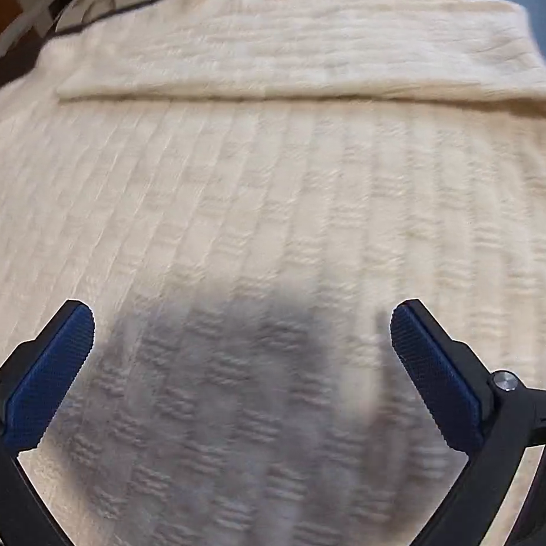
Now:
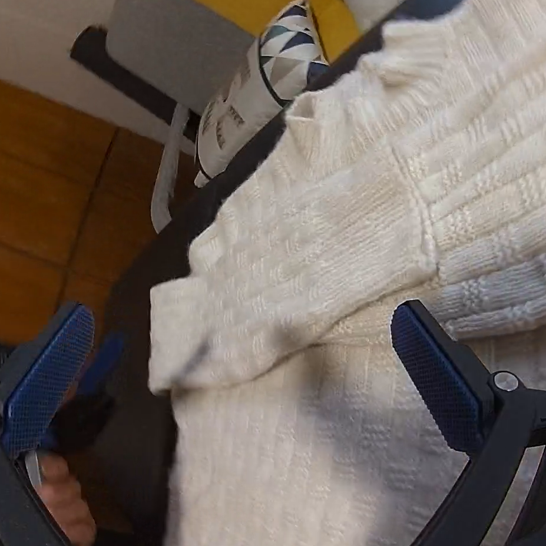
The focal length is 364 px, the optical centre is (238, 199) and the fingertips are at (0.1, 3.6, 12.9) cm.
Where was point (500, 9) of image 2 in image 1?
out of view
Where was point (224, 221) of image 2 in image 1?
[87, 36]
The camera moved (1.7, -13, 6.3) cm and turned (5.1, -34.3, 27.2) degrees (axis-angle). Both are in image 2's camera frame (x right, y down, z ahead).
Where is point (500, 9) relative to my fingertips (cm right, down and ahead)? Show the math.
Same point in image 1: out of view, so can't triangulate
Estimated depth ≈ 13.9 cm
Right of the camera ≈ 14.3 cm
Down from the camera ≈ -10.4 cm
From the fingertips = (right, down, depth) − fingertips = (14.3, -10.4, 13.9) − (0.1, 3.6, 12.9) = (14.2, -14.0, 1.0) cm
Between the fingers? no
